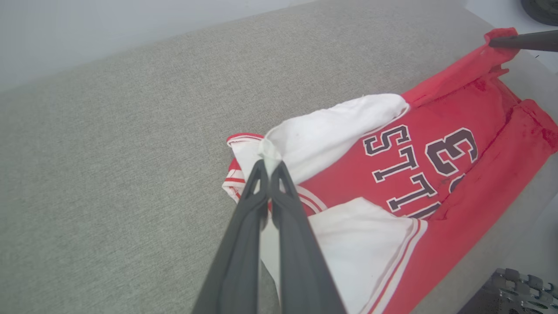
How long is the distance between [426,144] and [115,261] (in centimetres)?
34.9

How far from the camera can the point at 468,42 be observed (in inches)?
15.22

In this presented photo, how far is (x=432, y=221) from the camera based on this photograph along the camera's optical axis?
0.710ft

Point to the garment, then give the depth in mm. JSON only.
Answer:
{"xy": [480, 143], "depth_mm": 268}

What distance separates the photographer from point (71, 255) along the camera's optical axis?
179 millimetres

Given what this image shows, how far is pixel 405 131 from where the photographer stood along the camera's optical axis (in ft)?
0.869

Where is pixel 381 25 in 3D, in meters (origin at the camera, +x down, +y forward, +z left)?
(-0.225, 0.382, -0.185)

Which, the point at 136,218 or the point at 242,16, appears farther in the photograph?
the point at 242,16

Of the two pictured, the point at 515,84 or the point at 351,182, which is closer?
the point at 351,182

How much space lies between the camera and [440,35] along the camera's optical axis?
1.259 ft

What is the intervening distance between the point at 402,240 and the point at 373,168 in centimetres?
7.7

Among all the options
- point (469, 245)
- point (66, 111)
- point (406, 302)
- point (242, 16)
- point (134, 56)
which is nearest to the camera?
point (406, 302)

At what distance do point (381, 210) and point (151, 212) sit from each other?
220 mm

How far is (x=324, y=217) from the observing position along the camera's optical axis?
0.202 meters

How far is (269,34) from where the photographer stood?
1.152 feet

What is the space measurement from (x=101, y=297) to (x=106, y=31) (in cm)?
47.6

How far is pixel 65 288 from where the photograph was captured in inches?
6.55

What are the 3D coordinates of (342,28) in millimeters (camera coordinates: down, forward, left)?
(-211, 369, -111)
